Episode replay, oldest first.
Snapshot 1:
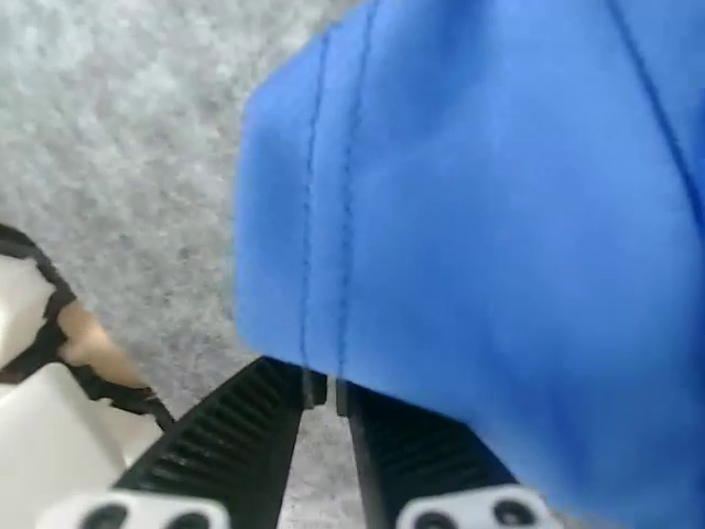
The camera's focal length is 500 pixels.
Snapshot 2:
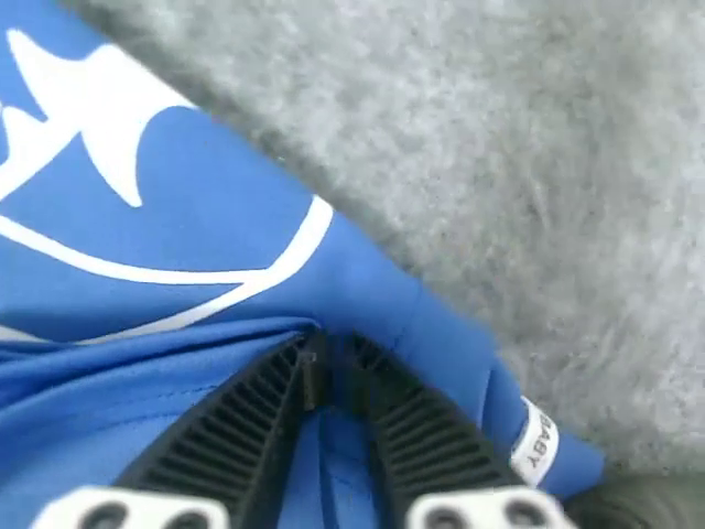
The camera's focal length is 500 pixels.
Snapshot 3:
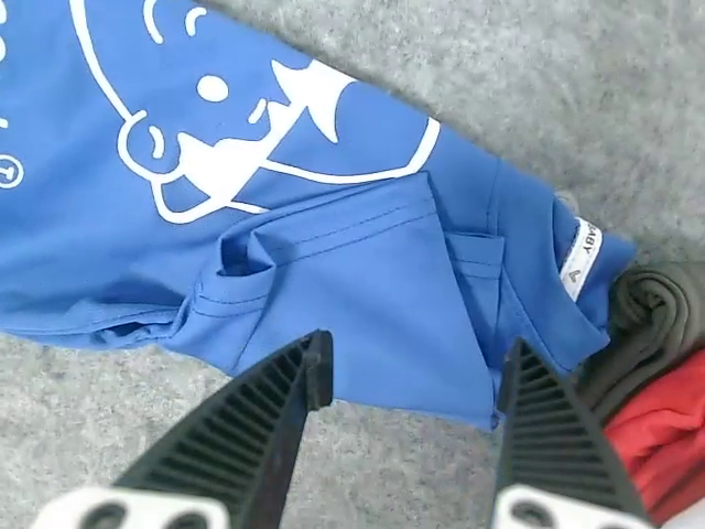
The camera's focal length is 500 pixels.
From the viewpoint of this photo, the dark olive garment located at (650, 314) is 0.19 meters away.
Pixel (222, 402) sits 0.10 meters from the camera.
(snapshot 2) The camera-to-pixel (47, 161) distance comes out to 0.10 meters.
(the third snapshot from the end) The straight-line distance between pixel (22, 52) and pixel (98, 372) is 0.09 meters.
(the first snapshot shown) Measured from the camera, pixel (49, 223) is 0.12 meters away.
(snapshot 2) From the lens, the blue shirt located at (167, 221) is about 0.11 meters away.
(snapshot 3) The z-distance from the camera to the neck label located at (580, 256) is 0.20 meters.
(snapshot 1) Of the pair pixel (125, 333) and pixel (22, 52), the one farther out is pixel (125, 333).
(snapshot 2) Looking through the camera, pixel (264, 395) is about 0.10 meters away.
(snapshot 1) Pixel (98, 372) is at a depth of 0.15 meters.
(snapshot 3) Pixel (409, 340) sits 0.21 meters from the camera.
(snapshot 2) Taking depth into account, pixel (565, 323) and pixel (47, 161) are 0.13 meters apart.
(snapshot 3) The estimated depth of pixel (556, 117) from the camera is 0.21 meters.
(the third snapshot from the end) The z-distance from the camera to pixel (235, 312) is 0.12 meters.
